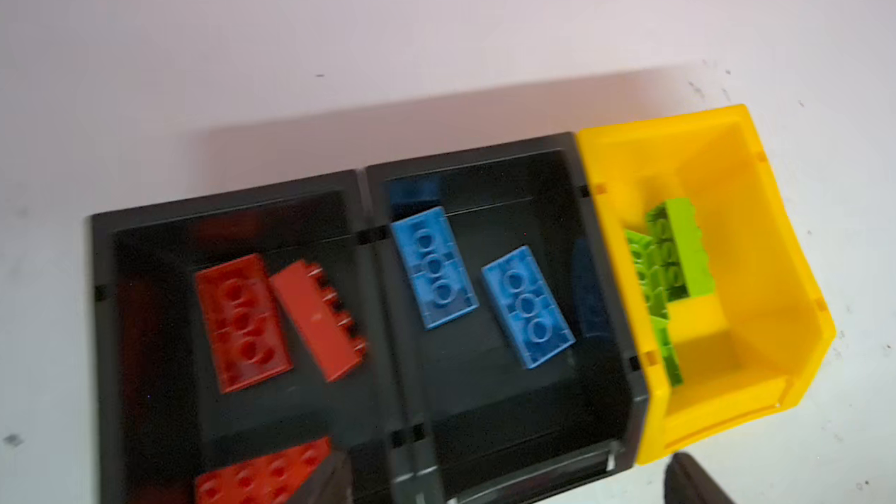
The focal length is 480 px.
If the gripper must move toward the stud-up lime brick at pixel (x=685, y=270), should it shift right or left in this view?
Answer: right
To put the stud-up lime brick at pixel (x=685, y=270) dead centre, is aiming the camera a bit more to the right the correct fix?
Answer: yes
